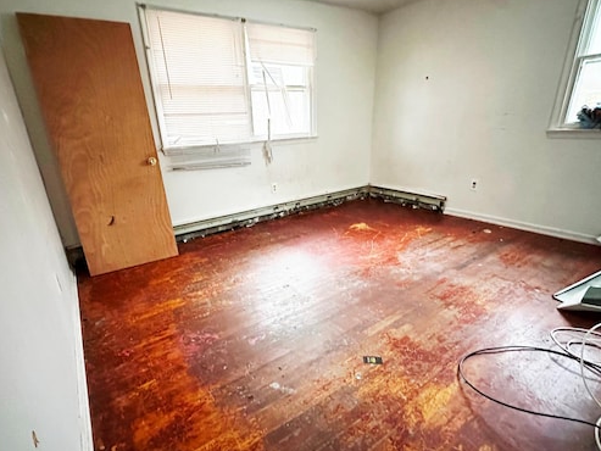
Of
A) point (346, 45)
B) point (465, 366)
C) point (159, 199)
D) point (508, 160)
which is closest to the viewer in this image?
point (465, 366)

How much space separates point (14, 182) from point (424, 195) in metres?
4.14

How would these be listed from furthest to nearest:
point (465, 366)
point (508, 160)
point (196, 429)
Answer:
point (508, 160), point (465, 366), point (196, 429)

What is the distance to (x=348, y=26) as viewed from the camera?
4062 mm

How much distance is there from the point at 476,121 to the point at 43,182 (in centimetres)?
429

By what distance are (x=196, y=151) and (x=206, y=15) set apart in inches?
49.4

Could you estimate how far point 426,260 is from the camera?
282 cm

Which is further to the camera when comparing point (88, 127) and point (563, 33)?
point (563, 33)

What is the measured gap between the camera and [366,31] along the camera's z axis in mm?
4253

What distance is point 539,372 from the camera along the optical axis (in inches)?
63.5

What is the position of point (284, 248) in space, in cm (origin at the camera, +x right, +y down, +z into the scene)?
(-17, 24, 312)

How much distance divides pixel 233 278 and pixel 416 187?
117 inches

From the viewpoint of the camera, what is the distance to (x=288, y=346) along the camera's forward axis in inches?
69.0

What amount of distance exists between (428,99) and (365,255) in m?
2.34

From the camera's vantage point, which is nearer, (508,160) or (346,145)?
(508,160)

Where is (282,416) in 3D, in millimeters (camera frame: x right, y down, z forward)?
(-85, 847, 1328)

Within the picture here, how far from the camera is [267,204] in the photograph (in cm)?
392

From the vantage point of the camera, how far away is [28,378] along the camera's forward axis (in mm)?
737

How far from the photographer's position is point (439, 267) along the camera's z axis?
106 inches

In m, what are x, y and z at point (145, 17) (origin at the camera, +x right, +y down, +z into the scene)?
(-1.37, -1.81, 2.74)

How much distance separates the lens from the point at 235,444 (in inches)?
47.2

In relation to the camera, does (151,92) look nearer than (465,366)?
No

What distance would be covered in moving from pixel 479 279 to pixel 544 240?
127 cm
